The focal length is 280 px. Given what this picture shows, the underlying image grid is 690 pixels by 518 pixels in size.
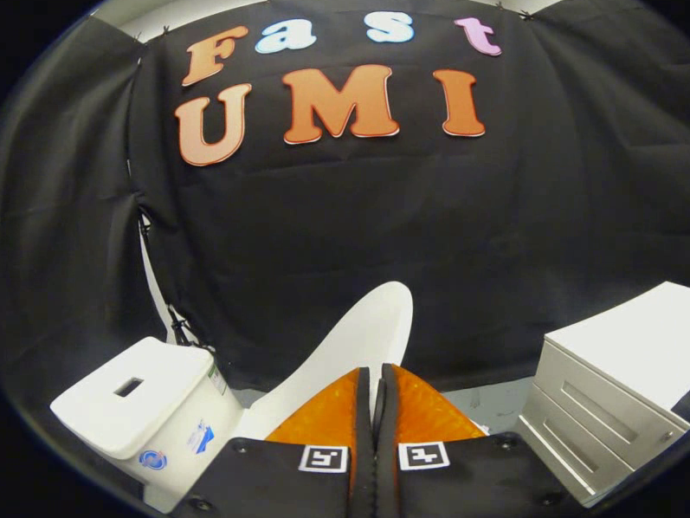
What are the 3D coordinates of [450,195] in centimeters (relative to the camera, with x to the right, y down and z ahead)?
(35.5, -24.9, 89.4)

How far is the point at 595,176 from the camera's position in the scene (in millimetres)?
800

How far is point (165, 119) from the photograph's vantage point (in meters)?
0.89

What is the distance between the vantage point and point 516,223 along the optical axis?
901mm

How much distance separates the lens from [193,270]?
3.549 feet

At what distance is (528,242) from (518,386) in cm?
76.2

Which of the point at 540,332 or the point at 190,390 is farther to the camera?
the point at 540,332

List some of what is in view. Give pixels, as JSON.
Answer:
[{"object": "cistern", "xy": [145, 404]}, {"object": "toilet lid", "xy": [357, 347]}, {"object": "drawer cabinet", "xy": [622, 395]}]

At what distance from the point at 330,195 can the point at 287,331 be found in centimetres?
61.3

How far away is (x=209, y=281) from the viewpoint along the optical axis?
106.8cm

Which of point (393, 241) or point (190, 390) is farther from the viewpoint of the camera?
point (393, 241)

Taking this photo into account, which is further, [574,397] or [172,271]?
[172,271]

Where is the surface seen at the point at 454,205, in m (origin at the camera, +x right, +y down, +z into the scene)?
(0.369, -0.209, 0.902)

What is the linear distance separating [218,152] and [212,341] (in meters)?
0.92

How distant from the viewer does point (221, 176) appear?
0.94 meters

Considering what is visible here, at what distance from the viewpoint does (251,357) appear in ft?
3.72

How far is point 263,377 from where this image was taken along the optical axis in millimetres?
1162

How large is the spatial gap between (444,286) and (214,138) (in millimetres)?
1065
